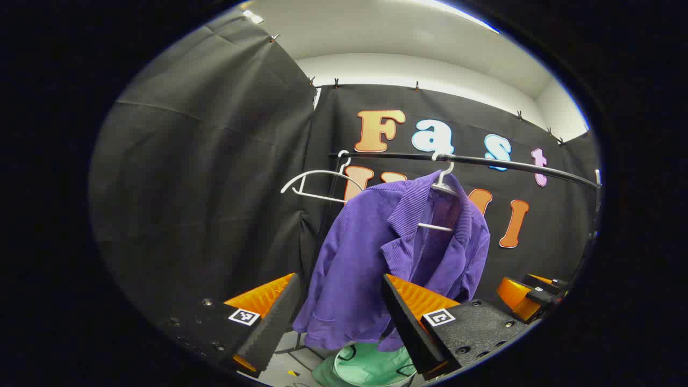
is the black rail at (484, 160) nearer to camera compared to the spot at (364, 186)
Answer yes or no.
yes
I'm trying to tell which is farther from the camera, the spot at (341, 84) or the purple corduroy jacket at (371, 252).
the spot at (341, 84)
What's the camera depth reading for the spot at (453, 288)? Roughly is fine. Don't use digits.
twelve inches
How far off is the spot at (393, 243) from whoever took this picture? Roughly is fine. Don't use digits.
twelve inches
